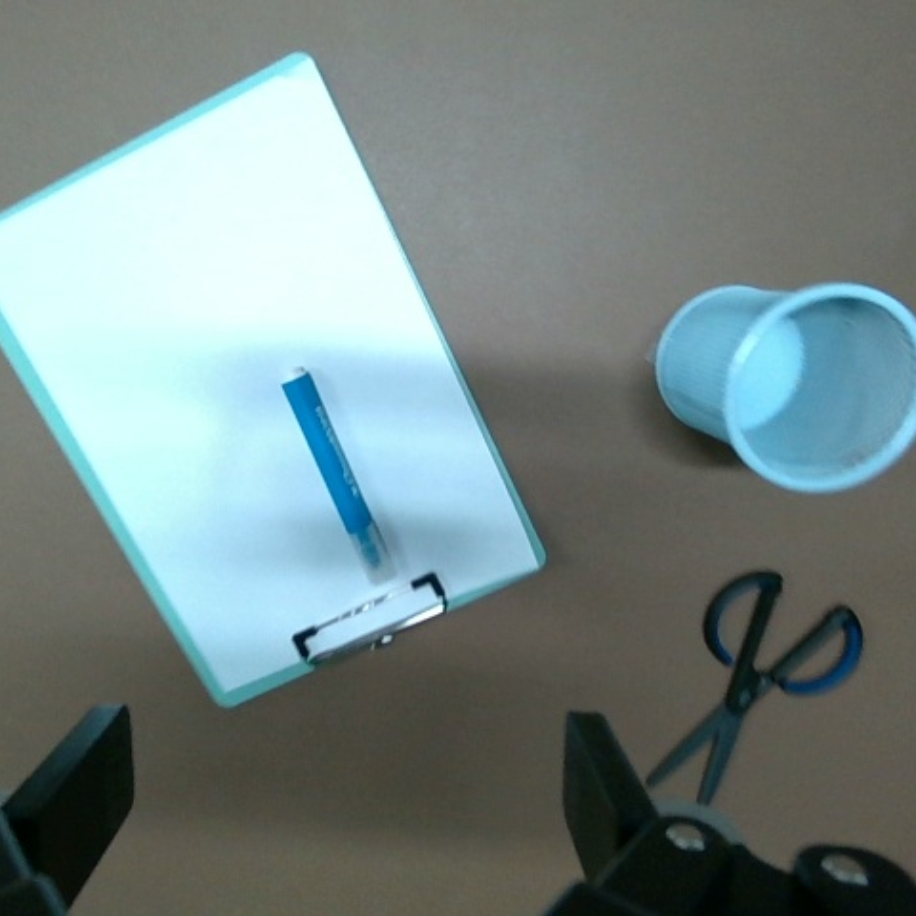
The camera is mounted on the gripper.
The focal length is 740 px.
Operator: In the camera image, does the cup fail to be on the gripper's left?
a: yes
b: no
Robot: a
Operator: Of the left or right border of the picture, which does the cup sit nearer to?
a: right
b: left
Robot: a
